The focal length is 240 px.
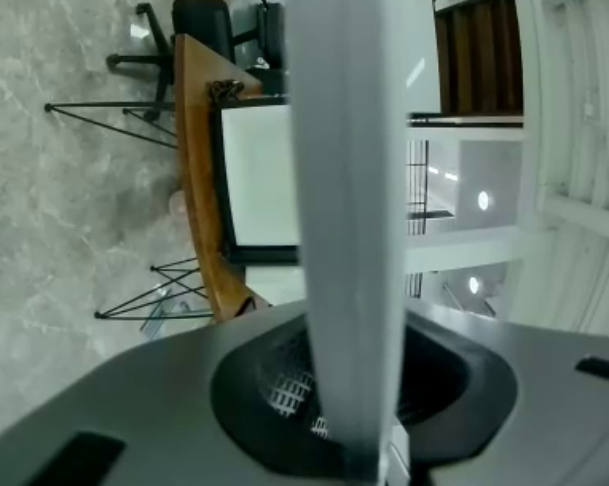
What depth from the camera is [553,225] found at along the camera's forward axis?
4.497 ft

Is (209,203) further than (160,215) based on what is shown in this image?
No

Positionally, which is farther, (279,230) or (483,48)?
(483,48)

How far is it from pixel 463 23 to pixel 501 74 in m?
0.734

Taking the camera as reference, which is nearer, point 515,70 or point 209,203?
point 209,203

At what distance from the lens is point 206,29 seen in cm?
75.4

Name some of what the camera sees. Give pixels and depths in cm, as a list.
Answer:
- shelf [479, 56]: 143.4 cm

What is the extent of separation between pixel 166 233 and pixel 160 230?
0.196ft

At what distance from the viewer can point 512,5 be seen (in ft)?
2.959

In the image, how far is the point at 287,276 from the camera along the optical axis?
679 mm

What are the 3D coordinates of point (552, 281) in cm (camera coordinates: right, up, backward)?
(209.4, -48.2, -147.1)

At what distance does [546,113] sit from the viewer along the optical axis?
100.4 cm

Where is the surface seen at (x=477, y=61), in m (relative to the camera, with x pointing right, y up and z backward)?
(1.622, 1.693, -1.475)

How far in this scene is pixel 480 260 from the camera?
1592 mm

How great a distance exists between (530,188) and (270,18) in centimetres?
290.8

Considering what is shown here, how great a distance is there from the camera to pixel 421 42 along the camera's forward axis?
1393 mm

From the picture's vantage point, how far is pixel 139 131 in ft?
3.703

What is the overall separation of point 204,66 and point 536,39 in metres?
2.149
